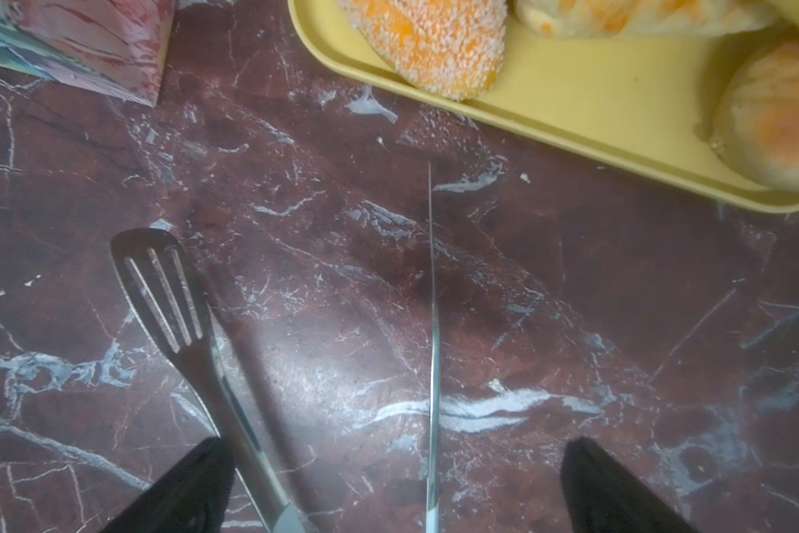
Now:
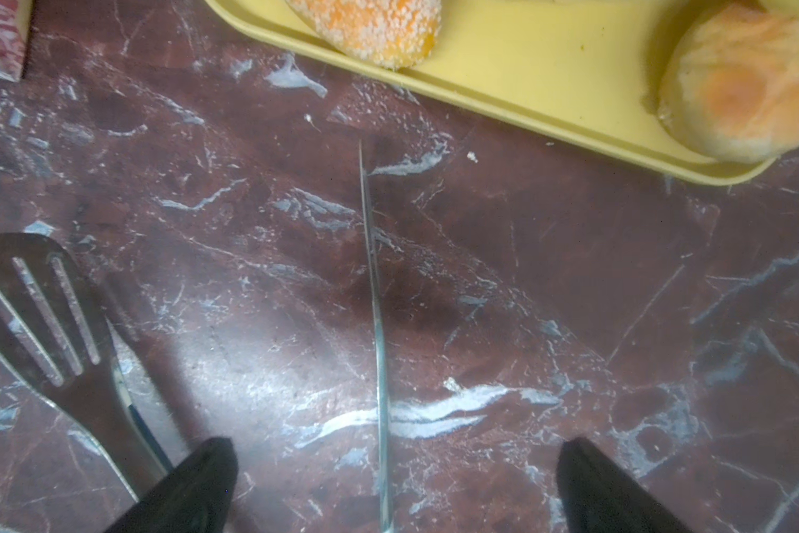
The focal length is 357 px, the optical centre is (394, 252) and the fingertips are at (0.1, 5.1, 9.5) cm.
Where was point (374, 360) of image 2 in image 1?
[427, 357]
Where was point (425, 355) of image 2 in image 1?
[473, 356]
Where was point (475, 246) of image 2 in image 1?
[524, 259]
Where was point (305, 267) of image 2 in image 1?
[370, 269]
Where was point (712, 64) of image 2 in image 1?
[765, 98]
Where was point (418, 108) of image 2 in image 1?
[477, 133]
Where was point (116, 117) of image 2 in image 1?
[225, 137]
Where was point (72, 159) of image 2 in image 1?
[189, 170]
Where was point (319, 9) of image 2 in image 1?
[400, 54]
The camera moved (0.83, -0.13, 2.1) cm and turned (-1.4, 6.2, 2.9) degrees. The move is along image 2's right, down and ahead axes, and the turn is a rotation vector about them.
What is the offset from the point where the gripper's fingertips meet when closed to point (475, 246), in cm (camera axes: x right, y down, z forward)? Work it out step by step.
In image 1: (524, 259)
Lens distortion: small
Corrected for the turn = (524, 259) rotated by (1.4, -6.2, -2.9) degrees = (482, 245)
Shift in x = 482 − 475 = 7 px, too small to triangulate
Estimated depth ≈ 16.8 cm
Right of the camera = (x − centre x) × depth / focal length = (475 − 394) × 16.8 / 357 = 3.8 cm
Down from the camera = (y − centre y) × depth / focal length = (246 − 252) × 16.8 / 357 = -0.3 cm
Offset = (right, down, depth) − fingertips = (3.8, -0.3, 16.8) − (0.1, 5.1, 9.5) = (3.7, -5.4, 7.3) cm
Would closing now pinch that exact spot? no
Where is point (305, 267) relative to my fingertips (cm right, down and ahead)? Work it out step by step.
In image 1: (370, 269)
Lens distortion: small
Corrected for the turn = (370, 269) rotated by (1.4, -6.2, -2.9) degrees = (331, 263)
Shift in x = 331 − 305 = 26 px
Pixels from centre = 331 − 394 = -63 px
Depth = (focal length × move right − pixels from centre × move ahead) / shift = (357 × 0.83 − (-63) × 2.1) / 26 = (296.31 − (-132.3)) / 26 = 428.61 / 26 = 16.5 cm
Right of the camera = (x − centre x) × depth / focal length = (305 − 394) × 16.5 / 357 = -4.1 cm
Down from the camera = (y − centre y) × depth / focal length = (267 − 252) × 16.5 / 357 = 0.7 cm
Offset = (right, down, depth) − fingertips = (-4.1, 0.7, 16.5) − (0.1, 5.1, 9.5) = (-4.2, -4.4, 7.0) cm
Would closing now pinch that exact spot? no
